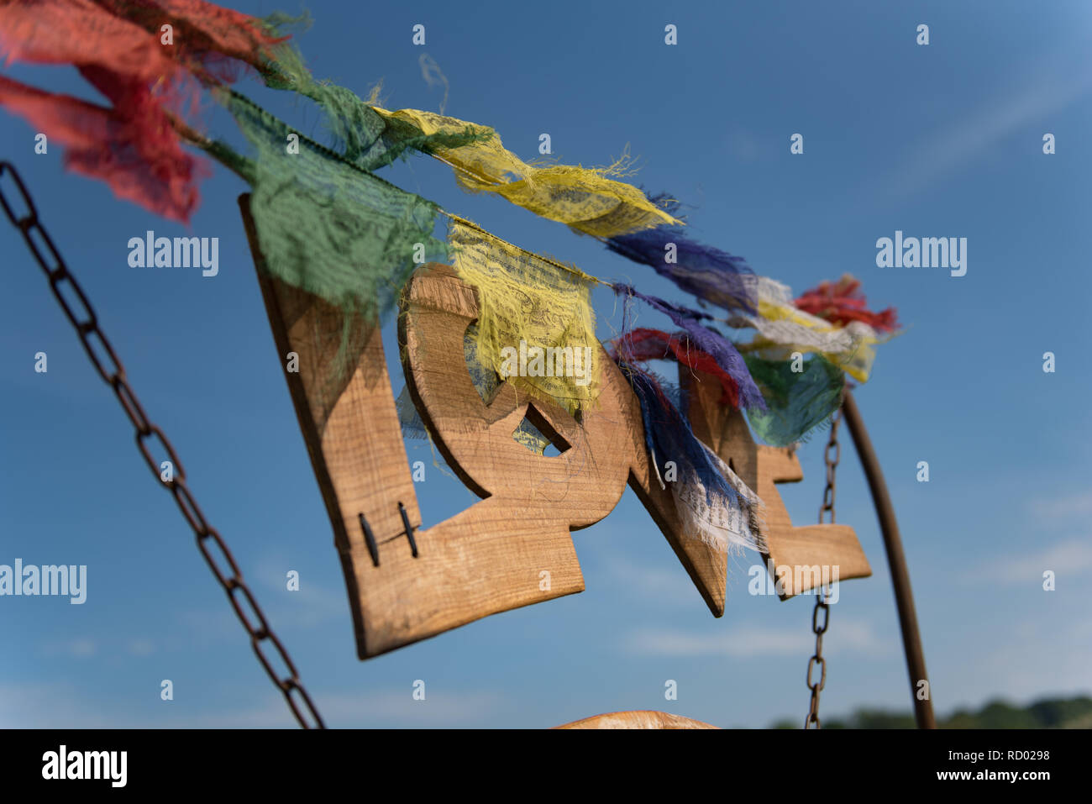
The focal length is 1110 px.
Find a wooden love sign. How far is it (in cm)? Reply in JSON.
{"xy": [484, 458], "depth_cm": 83.2}
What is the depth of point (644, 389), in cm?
100.8
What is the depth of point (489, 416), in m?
0.850
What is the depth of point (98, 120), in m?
0.649
